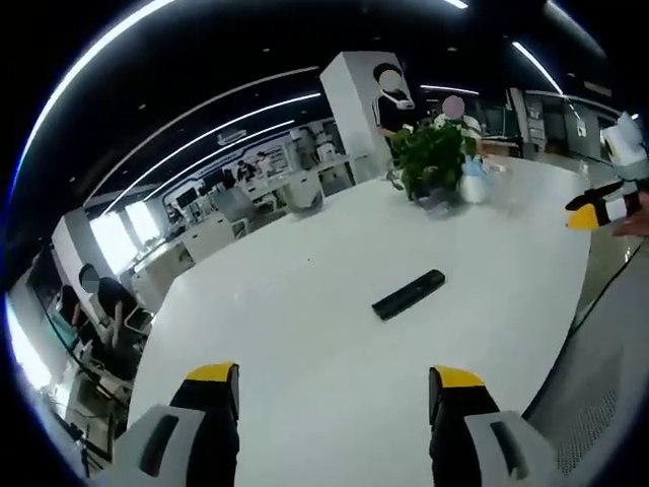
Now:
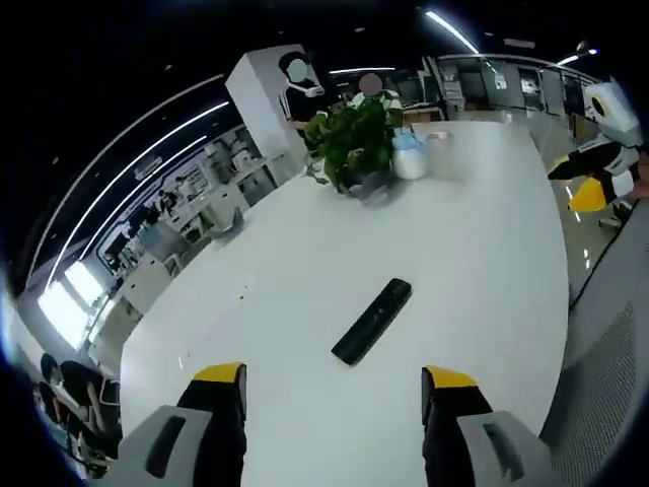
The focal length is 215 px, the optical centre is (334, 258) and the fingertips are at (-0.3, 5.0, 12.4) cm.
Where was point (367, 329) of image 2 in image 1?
[405, 297]
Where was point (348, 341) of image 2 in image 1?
[388, 301]
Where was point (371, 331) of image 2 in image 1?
[407, 300]
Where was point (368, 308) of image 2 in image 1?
[408, 285]
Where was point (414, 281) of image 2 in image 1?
[449, 275]
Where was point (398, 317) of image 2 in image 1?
[429, 296]
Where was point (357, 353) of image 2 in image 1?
[392, 312]
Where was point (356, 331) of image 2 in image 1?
[396, 296]
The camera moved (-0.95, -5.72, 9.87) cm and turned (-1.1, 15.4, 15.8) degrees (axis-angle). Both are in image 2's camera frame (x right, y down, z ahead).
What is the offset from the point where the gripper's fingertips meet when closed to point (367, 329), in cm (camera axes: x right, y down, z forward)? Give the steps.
Same point in image 1: (405, 297)
Lens distortion: small
Corrected for the turn = (405, 297) rotated by (1.1, -15.4, -15.8) degrees = (352, 279)
Disparity in y = 279 - 329 = -50 px
Pixels from centre = 279 - 258 = 21 px
Depth = (focal length * move down - pixels from centre * move ahead) / disparity = (215 * (-5.72) - 21 * 9.87) / (-50) = (-1229.8 - 207.27) / (-50) = -1437.07 / (-50) = 28.7 cm
Right of the camera: about 4.7 cm
Down from the camera: about 10.0 cm
From the fingertips = (right, down, depth) - fingertips = (4.7, 10.0, 28.7) - (-0.3, 5.0, 12.4) = (5.0, 5.0, 16.3) cm
Between the fingers? no
